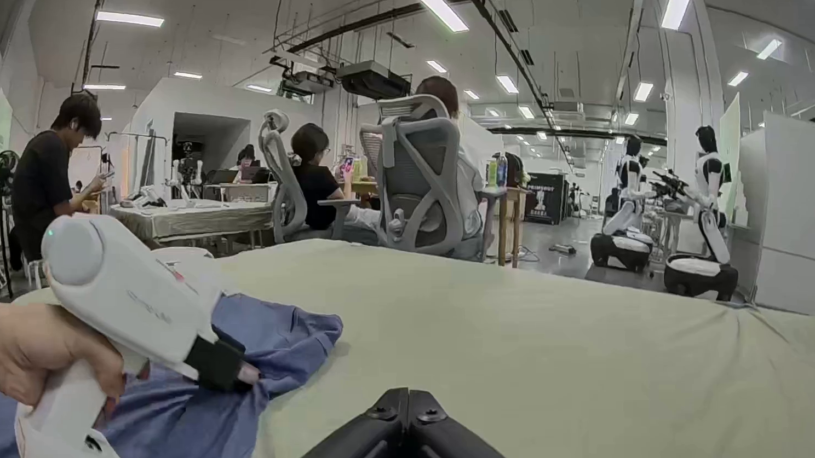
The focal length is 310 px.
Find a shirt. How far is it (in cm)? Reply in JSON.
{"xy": [316, 182], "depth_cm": 159.8}
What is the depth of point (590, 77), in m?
6.15
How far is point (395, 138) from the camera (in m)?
1.18
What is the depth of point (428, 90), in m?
1.17
